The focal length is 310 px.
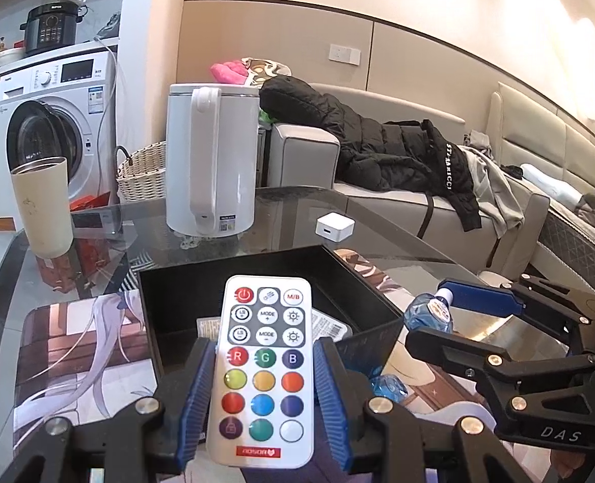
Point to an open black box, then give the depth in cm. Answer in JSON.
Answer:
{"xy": [176, 293], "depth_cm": 24.3}

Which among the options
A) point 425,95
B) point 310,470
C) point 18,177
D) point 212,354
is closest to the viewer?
point 212,354

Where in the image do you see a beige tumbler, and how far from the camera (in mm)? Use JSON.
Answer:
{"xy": [43, 204], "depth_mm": 297}

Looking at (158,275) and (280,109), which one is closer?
(158,275)

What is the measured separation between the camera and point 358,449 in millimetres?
64

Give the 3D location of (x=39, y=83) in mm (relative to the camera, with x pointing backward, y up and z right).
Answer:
(-814, 677, -1004)

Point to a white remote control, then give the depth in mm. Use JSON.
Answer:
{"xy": [265, 375], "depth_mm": 112}

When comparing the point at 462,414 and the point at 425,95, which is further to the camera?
the point at 425,95

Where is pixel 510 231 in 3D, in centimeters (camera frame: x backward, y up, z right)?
(-122.8, 6.8, 101.0)

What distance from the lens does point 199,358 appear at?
0.322 feet

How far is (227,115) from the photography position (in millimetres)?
385

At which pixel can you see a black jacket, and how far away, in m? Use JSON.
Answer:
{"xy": [369, 146], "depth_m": 1.226}

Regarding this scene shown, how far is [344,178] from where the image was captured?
1108 millimetres

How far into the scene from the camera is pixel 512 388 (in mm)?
103

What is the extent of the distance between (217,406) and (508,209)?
4.996 ft

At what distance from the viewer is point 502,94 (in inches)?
60.52

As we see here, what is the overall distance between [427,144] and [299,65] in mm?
793

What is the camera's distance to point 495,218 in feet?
3.91

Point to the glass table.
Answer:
[395,243]

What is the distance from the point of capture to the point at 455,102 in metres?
1.65

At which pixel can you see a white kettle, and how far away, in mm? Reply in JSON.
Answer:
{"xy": [211, 161], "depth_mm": 351}

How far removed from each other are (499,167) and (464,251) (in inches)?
24.15

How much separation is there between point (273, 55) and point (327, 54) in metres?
0.29
